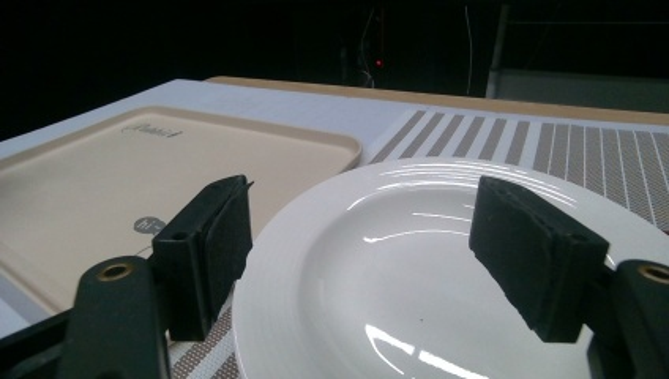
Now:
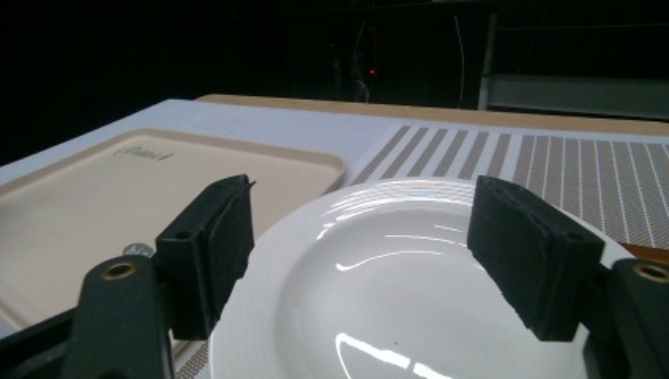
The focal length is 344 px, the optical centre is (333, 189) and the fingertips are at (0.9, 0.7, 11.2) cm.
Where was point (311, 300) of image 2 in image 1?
[333, 276]
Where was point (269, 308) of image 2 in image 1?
[291, 281]
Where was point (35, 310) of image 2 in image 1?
[46, 279]
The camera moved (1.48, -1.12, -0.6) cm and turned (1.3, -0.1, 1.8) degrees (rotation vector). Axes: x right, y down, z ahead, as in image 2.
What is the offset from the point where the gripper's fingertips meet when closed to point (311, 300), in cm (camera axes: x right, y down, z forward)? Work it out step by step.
Same point in image 1: (333, 276)
Lens distortion: small
With the camera's turn undone = (333, 276) rotated by (-1.3, 0.1, -1.8) degrees = (336, 284)
Shift in x = 336 - 311 = 25 px
Pixels from centre = 336 - 333 = 3 px
Depth = (focal length · move right - pixels from centre · move ahead) / shift = (344 · 1.48 - 3 · (-0.6)) / 25 = (509.12 - (-1.8)) / 25 = 510.92 / 25 = 20.4 cm
Right of the camera = (x - centre x) · depth / focal length = (311 - 333) · 20.4 / 344 = -1.3 cm
Down from the camera = (y - centre y) · depth / focal length = (300 - 189) · 20.4 / 344 = 6.6 cm
Offset = (right, down, depth) - fingertips = (-1.3, 6.6, 20.4) - (0.9, 0.7, 11.2) = (-2.2, 5.9, 9.2) cm
Between the fingers? no
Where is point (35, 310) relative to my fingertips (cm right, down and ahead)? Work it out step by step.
Same point in image 1: (46, 279)
Lens distortion: small
With the camera's turn undone = (46, 279) rotated by (-1.3, 0.1, -1.8) degrees = (48, 296)
Shift in y = 296 - 310 = -14 px
Pixels from centre = 296 - 189 = 107 px
Depth = (focal length · move down - pixels from centre · move ahead) / shift = (344 · (-1.12) - 107 · (-0.6)) / (-14) = (-385.28 - (-64.2)) / (-14) = -321.08 / (-14) = 22.9 cm
Right of the camera ≈ -20.1 cm
Down from the camera ≈ 8.1 cm
Offset = (right, down, depth) - fingertips = (-20.1, 8.1, 22.9) - (0.9, 0.7, 11.2) = (-21.0, 7.4, 11.7) cm
Between the fingers? no
